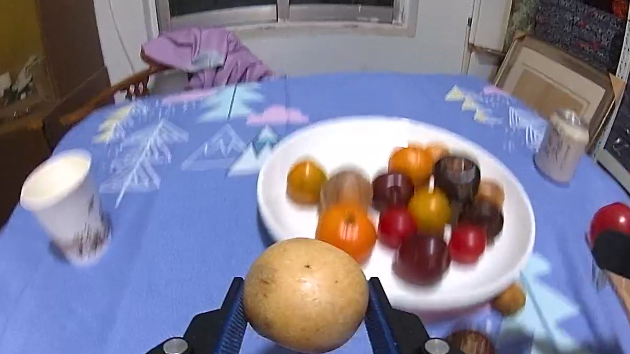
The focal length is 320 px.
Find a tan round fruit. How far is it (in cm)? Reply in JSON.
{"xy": [304, 293], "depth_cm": 9.7}
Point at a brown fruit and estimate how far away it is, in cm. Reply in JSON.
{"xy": [472, 346], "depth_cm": 16.9}
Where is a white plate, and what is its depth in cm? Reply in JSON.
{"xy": [518, 229], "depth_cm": 24.3}
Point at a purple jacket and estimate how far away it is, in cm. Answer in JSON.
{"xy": [205, 56], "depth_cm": 94.2}
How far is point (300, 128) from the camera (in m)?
0.426
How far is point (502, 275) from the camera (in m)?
0.199
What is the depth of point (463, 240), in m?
0.229
